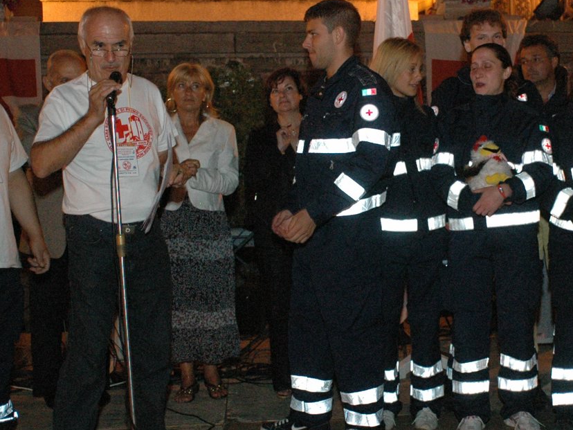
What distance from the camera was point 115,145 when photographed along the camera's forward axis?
4379 millimetres

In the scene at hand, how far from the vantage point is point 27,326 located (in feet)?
33.8

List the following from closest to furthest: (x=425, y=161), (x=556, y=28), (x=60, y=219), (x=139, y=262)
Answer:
1. (x=139, y=262)
2. (x=425, y=161)
3. (x=60, y=219)
4. (x=556, y=28)

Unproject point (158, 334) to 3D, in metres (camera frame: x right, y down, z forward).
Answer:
(-0.65, 0.60, 4.84)

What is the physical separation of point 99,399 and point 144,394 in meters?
0.27

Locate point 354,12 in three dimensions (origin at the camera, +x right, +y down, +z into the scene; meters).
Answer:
(0.39, -1.15, 5.32)

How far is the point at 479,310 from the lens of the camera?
214 inches

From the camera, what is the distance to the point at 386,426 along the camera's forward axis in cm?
569

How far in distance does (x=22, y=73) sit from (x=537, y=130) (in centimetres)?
775

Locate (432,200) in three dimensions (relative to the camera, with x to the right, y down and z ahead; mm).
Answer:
(891, -89, 5685)

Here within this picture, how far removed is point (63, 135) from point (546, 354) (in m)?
4.86

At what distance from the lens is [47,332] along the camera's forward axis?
6.54 meters

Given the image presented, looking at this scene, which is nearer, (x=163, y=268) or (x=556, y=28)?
(x=163, y=268)

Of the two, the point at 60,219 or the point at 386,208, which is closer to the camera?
the point at 386,208

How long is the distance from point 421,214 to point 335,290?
0.81 m

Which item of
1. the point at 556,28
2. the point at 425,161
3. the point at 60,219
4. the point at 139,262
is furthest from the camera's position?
the point at 556,28

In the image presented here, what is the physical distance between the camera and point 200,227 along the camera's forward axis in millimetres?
6625

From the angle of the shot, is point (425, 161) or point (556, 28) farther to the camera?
point (556, 28)

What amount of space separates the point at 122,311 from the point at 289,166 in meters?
2.31

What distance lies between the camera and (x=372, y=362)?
5.24 metres

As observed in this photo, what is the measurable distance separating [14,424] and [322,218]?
2029mm

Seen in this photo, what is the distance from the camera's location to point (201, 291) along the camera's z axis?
6.59 metres

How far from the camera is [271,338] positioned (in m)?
6.73
